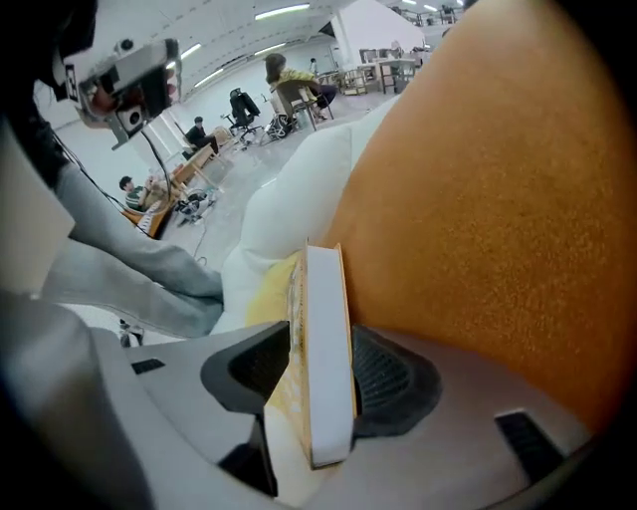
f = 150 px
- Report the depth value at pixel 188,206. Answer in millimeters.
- roughly 1228 mm
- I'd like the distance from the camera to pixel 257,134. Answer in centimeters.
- roughly 269.9 cm
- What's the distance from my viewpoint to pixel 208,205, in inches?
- roughly 49.4 in
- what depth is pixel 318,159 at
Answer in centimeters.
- roughly 28.8 cm
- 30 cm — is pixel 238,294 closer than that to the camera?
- no
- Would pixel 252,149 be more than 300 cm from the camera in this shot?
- no
